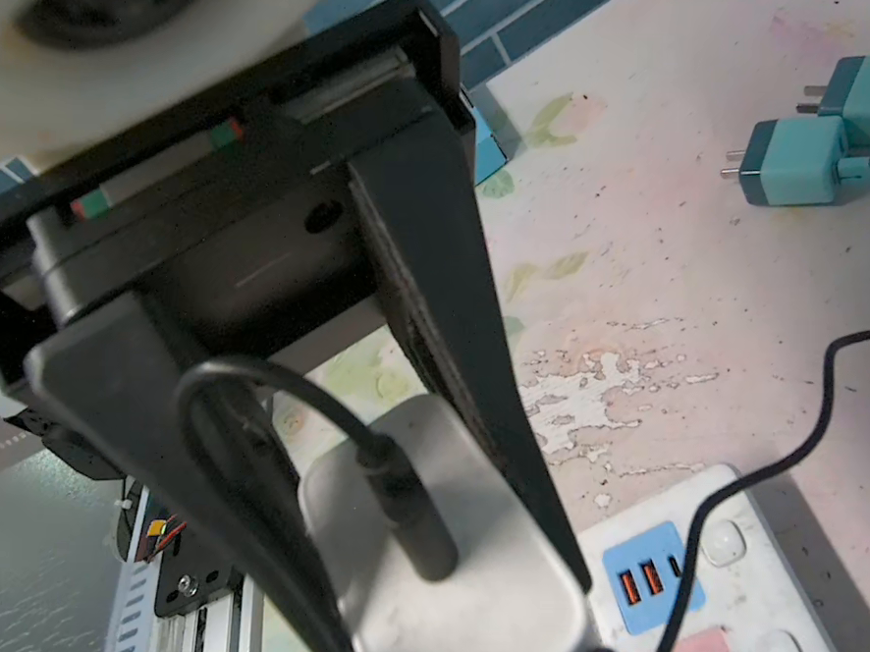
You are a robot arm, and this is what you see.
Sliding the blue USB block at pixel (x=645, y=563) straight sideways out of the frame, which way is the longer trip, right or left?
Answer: Left.
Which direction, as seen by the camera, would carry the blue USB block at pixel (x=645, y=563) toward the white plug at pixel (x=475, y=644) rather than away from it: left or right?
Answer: Left.
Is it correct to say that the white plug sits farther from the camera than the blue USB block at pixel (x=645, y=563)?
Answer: No.
